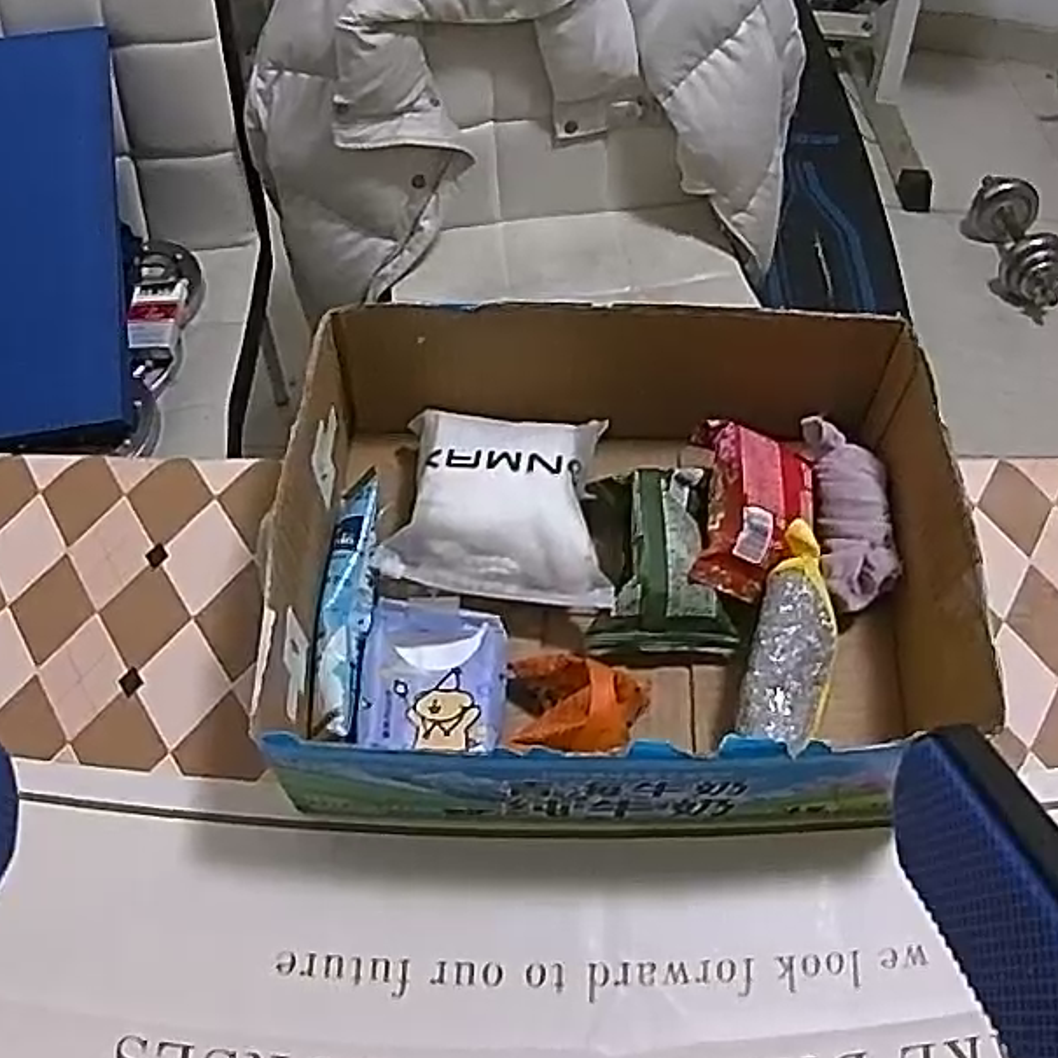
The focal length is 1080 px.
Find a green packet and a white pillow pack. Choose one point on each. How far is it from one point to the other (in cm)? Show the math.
Green packet: pixel (647, 518), depth ~ 55.1 cm
White pillow pack: pixel (502, 485), depth ~ 55.5 cm
Offset across the image ~ 7.8 cm
Depth offset = 55.5 - 55.1 = 0.4 cm
Straight-line distance = sqrt(offset across the image**2 + depth offset**2) = sqrt(7.8**2 + 0.4**2) = 7.8 cm
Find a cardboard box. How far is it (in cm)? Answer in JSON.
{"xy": [647, 375], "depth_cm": 59.7}
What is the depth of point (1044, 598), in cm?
56.4
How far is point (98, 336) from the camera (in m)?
1.009
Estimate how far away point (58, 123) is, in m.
1.002
